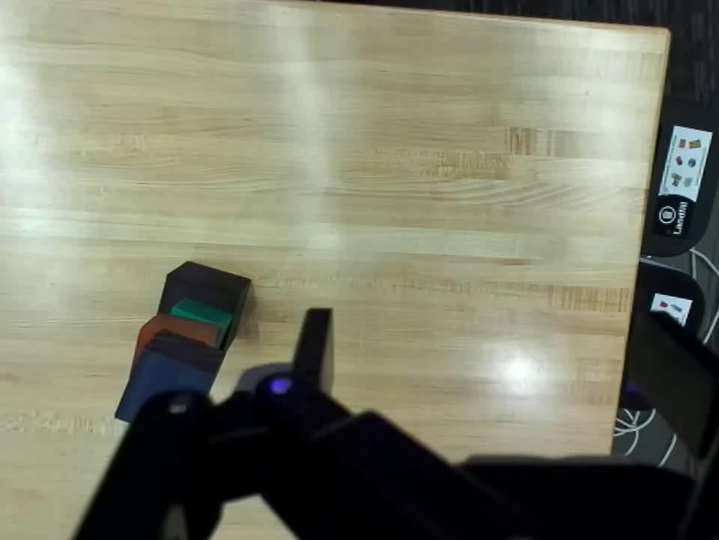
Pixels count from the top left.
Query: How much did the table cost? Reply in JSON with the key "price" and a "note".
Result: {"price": null, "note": "The photo can't show what the table cost."}
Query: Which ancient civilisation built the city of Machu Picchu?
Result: Machu Picchu was built by the Inca.
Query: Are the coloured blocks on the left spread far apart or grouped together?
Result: They are grouped together in a tight cluster.
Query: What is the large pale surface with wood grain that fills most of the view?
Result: It is a wooden tabletop.
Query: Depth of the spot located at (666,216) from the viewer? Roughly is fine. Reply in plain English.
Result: The distance from the camera to the spot located at (666,216) is 0.99 m.
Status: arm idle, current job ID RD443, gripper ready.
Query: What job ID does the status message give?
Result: RD443
